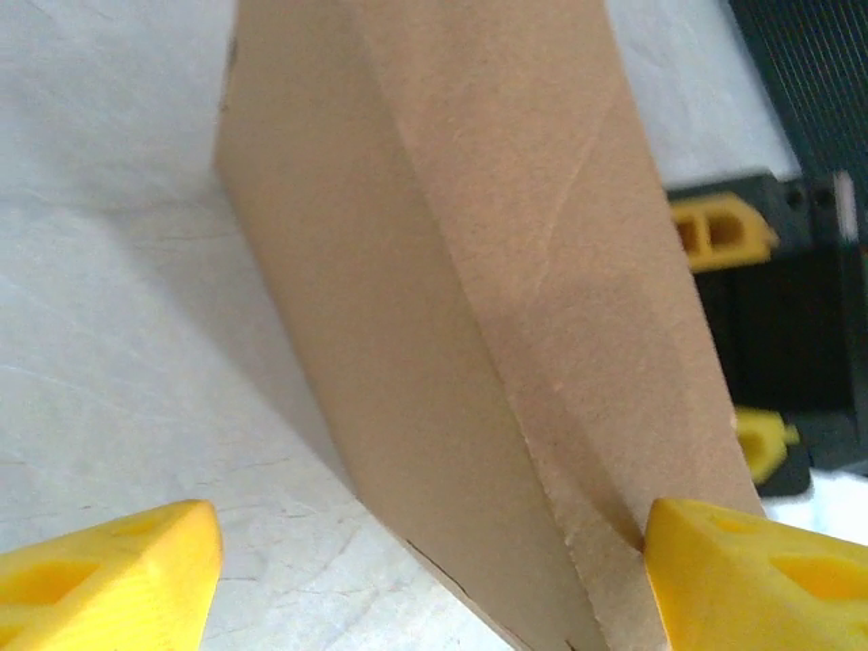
how much sideways and how much vertical for the gripper to target the cardboard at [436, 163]
Use centimeters. Positive means right and down.

0.1, -5.9

Along the approach vector, what's the offset from the TCP to the cardboard? Use centimeters.

1.9

